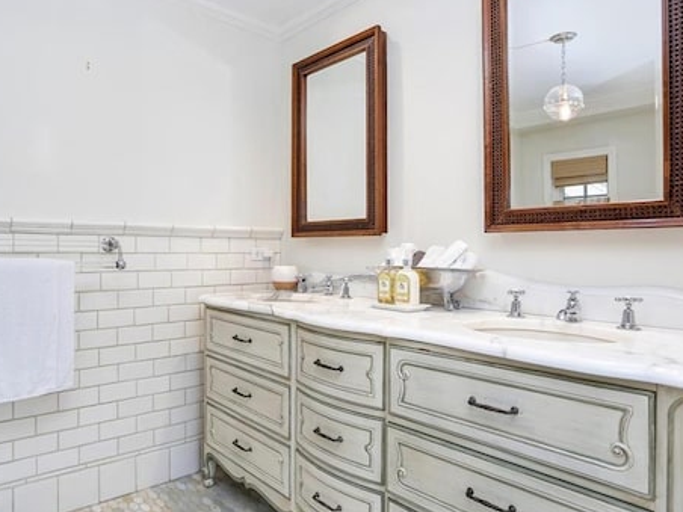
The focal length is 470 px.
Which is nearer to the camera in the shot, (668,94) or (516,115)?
(668,94)

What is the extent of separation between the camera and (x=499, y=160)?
179 cm

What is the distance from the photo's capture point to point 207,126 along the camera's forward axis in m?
2.38

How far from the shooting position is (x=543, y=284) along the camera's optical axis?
5.58 feet

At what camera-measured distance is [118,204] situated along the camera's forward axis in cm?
207

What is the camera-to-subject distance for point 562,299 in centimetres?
165

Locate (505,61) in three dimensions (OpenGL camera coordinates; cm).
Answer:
(58, 70, -177)

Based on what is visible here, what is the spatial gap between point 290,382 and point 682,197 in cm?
132

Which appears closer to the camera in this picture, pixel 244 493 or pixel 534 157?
pixel 534 157

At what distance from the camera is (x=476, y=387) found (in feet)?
3.99

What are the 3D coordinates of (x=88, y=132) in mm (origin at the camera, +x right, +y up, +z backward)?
(-1116, 546, -1980)

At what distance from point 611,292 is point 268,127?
73.3 inches

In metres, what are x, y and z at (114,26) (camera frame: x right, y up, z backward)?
(-1.04, 1.05, -2.06)

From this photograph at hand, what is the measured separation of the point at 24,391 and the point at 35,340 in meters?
0.19

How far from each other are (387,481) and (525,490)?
0.41m

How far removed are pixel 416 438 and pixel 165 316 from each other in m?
1.40

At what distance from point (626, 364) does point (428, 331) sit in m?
0.46

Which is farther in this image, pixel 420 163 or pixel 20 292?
pixel 420 163

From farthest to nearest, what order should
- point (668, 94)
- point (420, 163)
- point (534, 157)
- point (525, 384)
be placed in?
point (420, 163), point (534, 157), point (668, 94), point (525, 384)

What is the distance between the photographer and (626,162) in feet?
5.00

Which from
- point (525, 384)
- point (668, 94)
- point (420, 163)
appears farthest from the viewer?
point (420, 163)

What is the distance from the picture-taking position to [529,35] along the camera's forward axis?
68.2 inches

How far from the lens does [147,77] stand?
2.17 metres
